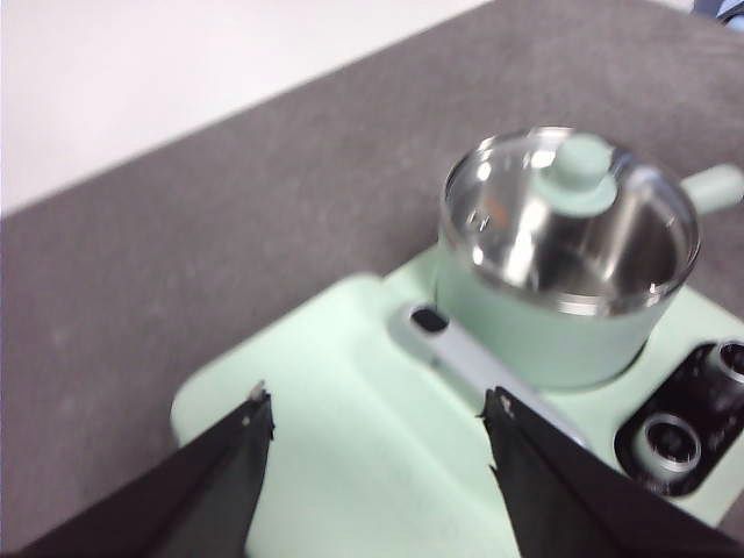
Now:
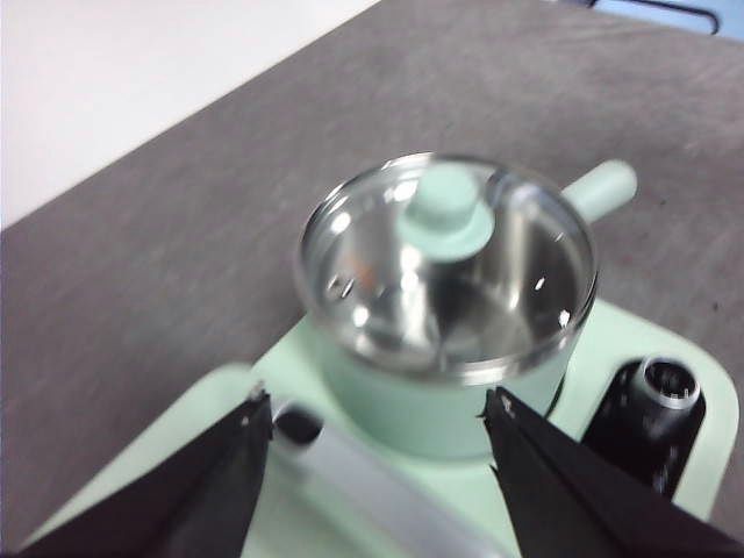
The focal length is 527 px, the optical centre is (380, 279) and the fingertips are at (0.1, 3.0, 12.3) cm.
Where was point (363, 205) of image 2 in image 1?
[503, 161]
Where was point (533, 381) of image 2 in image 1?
[622, 328]
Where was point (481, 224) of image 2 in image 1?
[606, 192]
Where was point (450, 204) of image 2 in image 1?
[586, 167]
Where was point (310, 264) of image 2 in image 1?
[452, 200]
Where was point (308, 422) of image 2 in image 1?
[439, 317]
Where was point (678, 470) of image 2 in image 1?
[734, 433]
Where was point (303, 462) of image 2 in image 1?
[434, 345]
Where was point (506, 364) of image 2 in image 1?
[600, 304]
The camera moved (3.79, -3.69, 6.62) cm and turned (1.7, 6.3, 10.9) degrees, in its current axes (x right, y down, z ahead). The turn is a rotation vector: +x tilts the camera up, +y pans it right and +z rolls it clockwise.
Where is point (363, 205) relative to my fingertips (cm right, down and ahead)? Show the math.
In image 1: (503, 161)
Lens distortion: small
Corrected for the turn = (503, 161) rotated by (-1.7, -6.3, -10.9) degrees = (421, 164)
Shift in x = 421 − 363 = 58 px
Pixels from centre = 421 − 380 = 41 px
Depth = (focal length × move right − pixels from centre × move ahead) / shift = (527 × 3.79 − 41 × 6.62) / 58 = (1997.33 − 271.42) / 58 = 1725.91 / 58 = 29.8 cm
Right of the camera = (x − centre x) × depth / focal length = (363 − 380) × 29.8 / 527 = -1.0 cm
Down from the camera = (y − centre y) × depth / focal length = (205 − 279) × 29.8 / 527 = -4.2 cm
From the fingertips = (right, down, depth) − fingertips = (-1.0, -4.2, 29.8) − (0.1, 3.0, 12.3) = (-1.1, -7.2, 17.5) cm
Is that point where the fingertips would close? no
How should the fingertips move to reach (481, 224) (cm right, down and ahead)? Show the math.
In image 1: (606, 192)
Lens distortion: small
Corrected for the turn = (606, 192) rotated by (-1.7, -6.3, -10.9) degrees = (522, 177)
Shift in y = 177 − 224 = -47 px
Pixels from centre = 177 − 279 = -102 px
Depth = (focal length × move down − pixels from centre × move ahead) / shift = (527 × (-3.69) − (-102) × 6.62) / (-47) = (-1944.63 − (-675.24)) / (-47) = -1269.39 / (-47) = 27.0 cm
Right of the camera = (x − centre x) × depth / focal length = (481 − 380) × 27.0 / 527 = 5.2 cm
Down from the camera = (y − centre y) × depth / focal length = (224 − 279) × 27.0 / 527 = -2.8 cm
From the fingertips = (right, down, depth) − fingertips = (5.2, -2.8, 27.0) − (0.1, 3.0, 12.3) = (5.1, -5.8, 14.7) cm
Is that point where the fingertips would close? no
